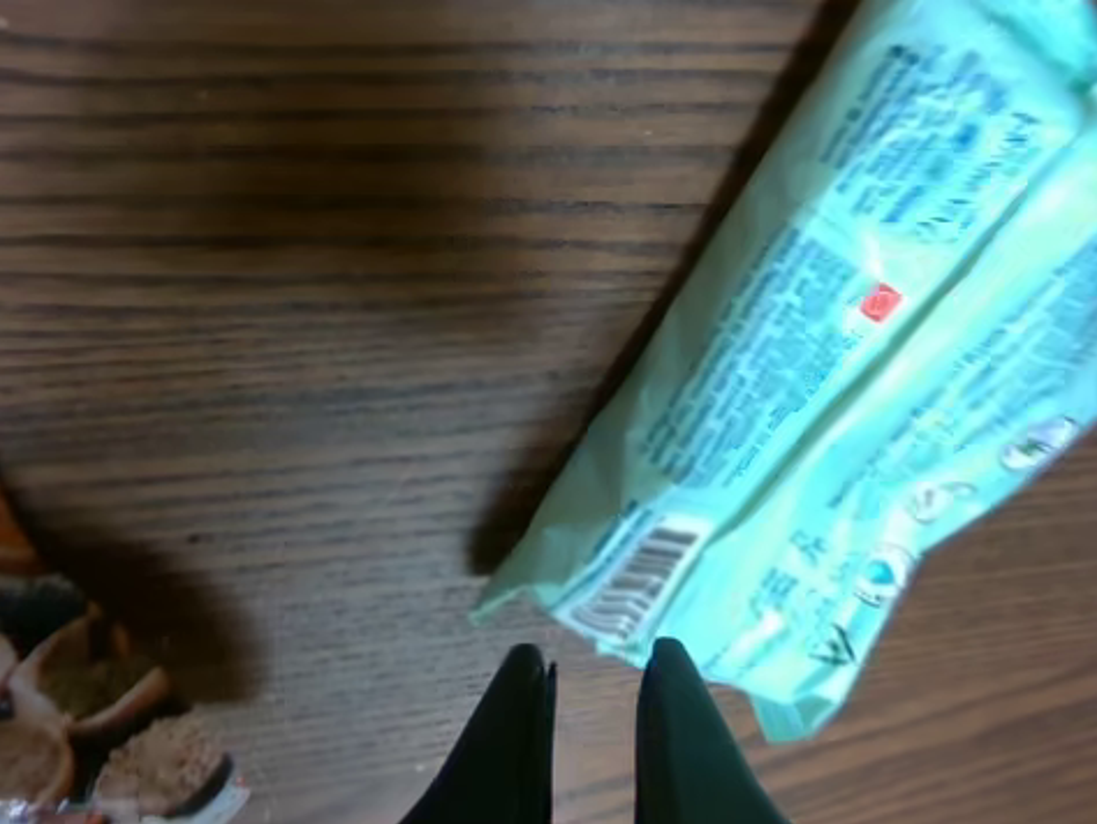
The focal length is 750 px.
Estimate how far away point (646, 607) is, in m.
0.13
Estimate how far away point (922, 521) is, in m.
0.13
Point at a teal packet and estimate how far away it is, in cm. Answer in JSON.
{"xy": [970, 258], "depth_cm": 10.2}
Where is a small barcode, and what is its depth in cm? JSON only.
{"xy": [616, 609], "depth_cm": 12.7}
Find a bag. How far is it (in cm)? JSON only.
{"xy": [15, 718], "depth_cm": 10.8}
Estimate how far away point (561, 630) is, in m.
0.15
